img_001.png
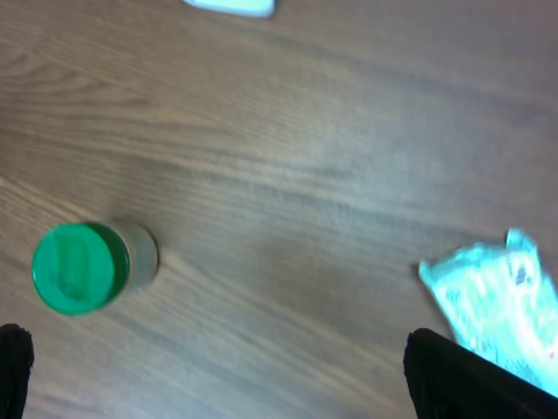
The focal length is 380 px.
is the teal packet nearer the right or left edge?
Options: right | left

right

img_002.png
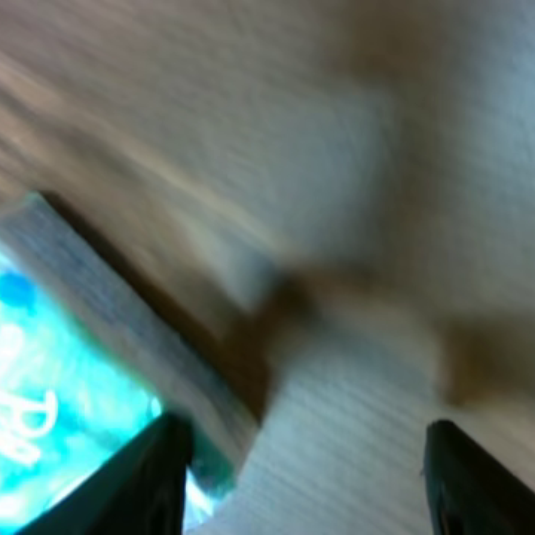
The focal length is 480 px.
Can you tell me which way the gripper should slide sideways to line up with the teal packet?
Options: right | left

left

